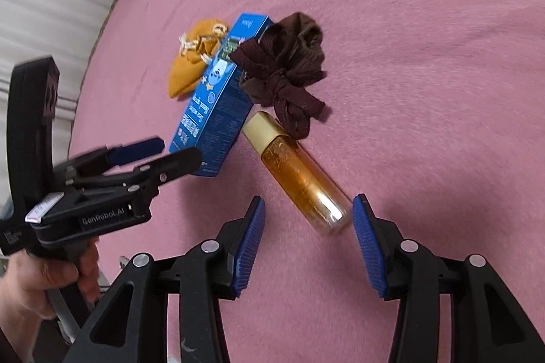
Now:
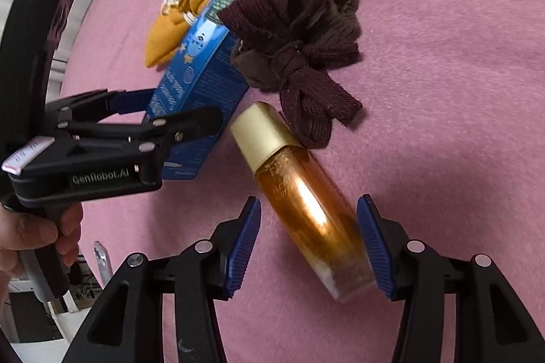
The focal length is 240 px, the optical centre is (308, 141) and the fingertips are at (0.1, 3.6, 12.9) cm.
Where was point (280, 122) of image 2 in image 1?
[274, 123]
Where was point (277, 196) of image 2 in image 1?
[276, 167]
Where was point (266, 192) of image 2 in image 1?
[269, 167]
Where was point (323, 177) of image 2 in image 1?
[308, 157]
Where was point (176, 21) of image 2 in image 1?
[194, 60]
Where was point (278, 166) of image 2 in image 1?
[275, 148]
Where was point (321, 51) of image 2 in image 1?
[297, 74]
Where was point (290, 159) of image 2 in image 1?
[282, 143]
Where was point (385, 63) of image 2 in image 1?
[341, 75]
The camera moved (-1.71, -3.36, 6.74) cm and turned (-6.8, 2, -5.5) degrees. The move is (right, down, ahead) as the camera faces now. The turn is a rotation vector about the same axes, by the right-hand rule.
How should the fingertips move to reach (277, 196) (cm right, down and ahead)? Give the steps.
Same point in image 1: (276, 167)
Lens distortion: small
Without the rotation = (276, 167) rotated by (6.8, -2, 5.5) degrees = (267, 135)
Shift in y = 135 − 196 = -61 px
Pixels from centre = 135 − 141 = -6 px
Depth = (focal length × move down − pixels from centre × move ahead) ÷ shift = (240 × (-3.36) − (-6) × 6.74) ÷ (-61) = (-806.4 − (-40.44)) ÷ (-61) = -765.96 ÷ (-61) = 12.6 cm
Right of the camera = (x − centre x) × depth ÷ focal length = (277 − 308) × 12.6 ÷ 240 = -1.6 cm
Down from the camera = (y − centre y) × depth ÷ focal length = (196 − 141) × 12.6 ÷ 240 = 2.9 cm
Offset = (right, down, depth) − fingertips = (-1.6, 2.9, 12.6) − (0.1, 3.6, 12.9) = (-1.7, -0.7, -0.3) cm
Is that point where the fingertips would close? yes
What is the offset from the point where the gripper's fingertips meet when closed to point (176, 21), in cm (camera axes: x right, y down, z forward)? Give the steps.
Same point in image 1: (194, 60)
Lens distortion: too large to triangulate
Depth by eye ≈ 17.7 cm
Right of the camera ≈ -12.2 cm
Down from the camera ≈ -11.2 cm
Offset = (right, down, depth) − fingertips = (-12.2, -11.2, 17.7) − (0.1, 3.6, 12.9) = (-12.3, -14.8, 4.8) cm
Is that point where the fingertips would close? no
